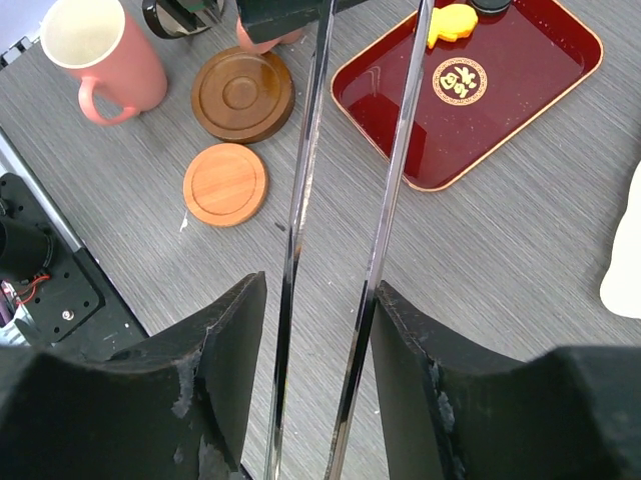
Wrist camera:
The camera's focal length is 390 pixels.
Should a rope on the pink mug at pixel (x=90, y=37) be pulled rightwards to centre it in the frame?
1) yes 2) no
1) yes
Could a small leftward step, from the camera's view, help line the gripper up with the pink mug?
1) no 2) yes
2) yes
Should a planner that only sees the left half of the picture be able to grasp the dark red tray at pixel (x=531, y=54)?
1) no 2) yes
1) no
